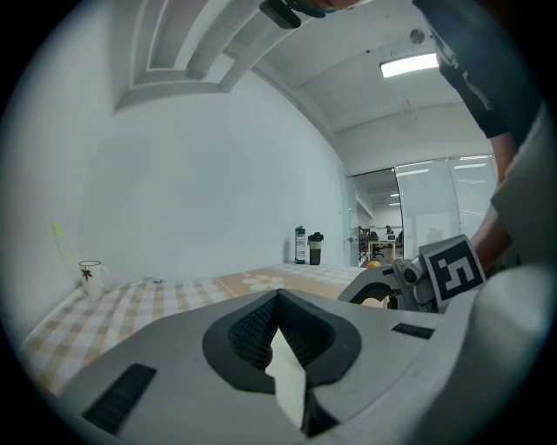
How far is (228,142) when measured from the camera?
634 mm

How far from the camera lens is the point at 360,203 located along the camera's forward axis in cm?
329.5

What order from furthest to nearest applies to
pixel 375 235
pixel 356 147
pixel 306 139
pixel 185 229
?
pixel 375 235, pixel 356 147, pixel 306 139, pixel 185 229

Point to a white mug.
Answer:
[90,275]

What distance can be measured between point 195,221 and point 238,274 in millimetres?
323

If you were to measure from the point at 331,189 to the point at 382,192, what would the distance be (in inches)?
122.90

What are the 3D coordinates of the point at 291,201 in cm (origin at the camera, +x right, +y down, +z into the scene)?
(10.2, -15.6, 100.0)

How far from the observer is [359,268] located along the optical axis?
2.240ft

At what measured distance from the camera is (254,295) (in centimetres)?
9.5

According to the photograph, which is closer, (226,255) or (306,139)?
(226,255)

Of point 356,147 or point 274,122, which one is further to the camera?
point 356,147

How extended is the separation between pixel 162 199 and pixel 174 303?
384mm

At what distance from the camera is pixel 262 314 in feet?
0.26

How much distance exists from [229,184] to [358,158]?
2830 mm

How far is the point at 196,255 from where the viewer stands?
0.49 meters

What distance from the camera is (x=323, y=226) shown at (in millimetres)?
1372

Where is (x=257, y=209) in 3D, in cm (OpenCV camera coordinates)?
(-12.5, -6.6, 75.0)

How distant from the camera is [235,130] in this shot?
0.67 meters
